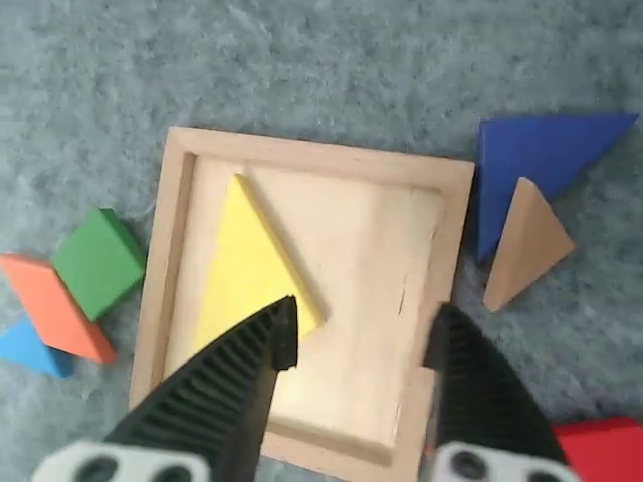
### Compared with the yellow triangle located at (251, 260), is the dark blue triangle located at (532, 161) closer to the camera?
Yes.

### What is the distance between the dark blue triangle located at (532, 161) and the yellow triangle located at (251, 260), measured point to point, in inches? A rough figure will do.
4 in.

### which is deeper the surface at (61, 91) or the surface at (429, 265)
The surface at (61, 91).

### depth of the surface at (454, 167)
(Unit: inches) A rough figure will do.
7 in.

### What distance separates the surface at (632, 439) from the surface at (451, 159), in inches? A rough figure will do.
5 in.

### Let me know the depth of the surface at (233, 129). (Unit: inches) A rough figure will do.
8 in.

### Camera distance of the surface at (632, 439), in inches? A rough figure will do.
6 in.

